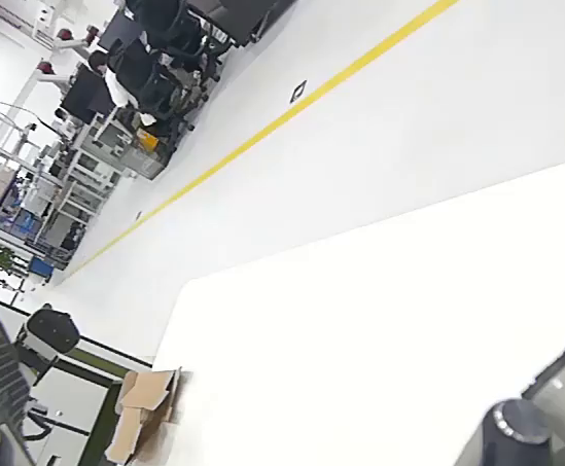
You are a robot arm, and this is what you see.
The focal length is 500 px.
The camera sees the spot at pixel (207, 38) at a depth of 3.245 metres.
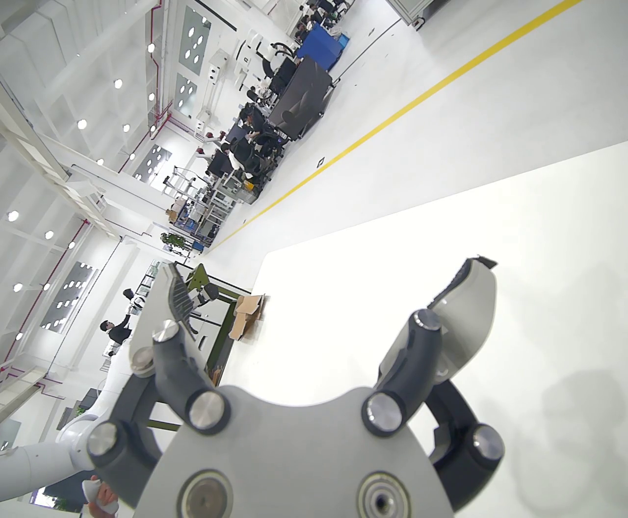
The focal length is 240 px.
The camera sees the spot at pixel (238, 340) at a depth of 0.701 metres.
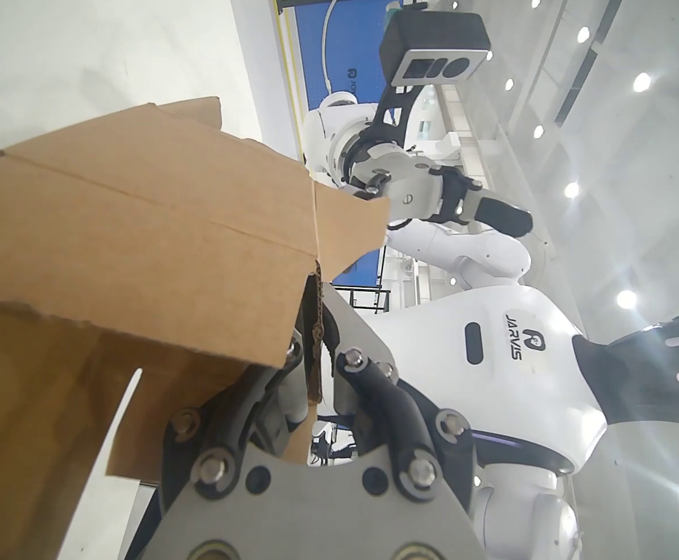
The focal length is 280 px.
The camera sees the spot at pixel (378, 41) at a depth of 2.442 metres.
